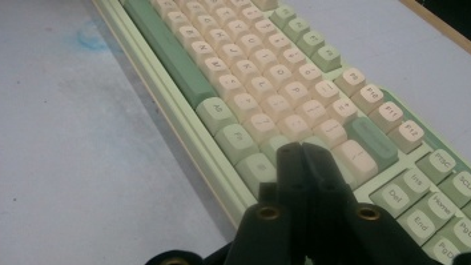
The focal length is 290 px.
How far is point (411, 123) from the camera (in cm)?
19.3
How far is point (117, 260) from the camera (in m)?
0.138
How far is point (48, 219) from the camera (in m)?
0.141
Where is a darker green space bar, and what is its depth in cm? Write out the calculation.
Location: (186, 76)
Edge pixels: (158, 57), (179, 42)
Apparent size = √((179 - 158)² + (57 - 42)²) = 26 px
Real size ≈ 1.8 cm
Depth = focal length · real size / apparent size = 290 · 1.8 / 26 = 20.1 cm
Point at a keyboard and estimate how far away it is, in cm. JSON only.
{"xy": [257, 88], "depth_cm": 18.9}
